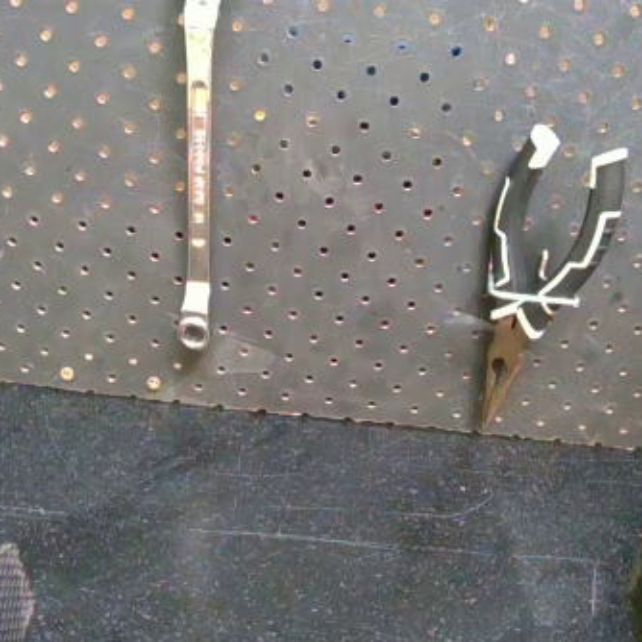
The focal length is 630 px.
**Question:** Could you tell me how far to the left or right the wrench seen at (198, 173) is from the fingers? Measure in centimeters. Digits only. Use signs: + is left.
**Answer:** +7.2

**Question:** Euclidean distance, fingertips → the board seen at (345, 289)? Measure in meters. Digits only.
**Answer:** 0.261

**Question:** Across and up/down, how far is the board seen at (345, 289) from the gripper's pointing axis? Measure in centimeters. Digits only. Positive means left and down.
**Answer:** -0.2, +5.2

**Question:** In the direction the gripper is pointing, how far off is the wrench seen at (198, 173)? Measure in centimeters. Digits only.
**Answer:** 24.3

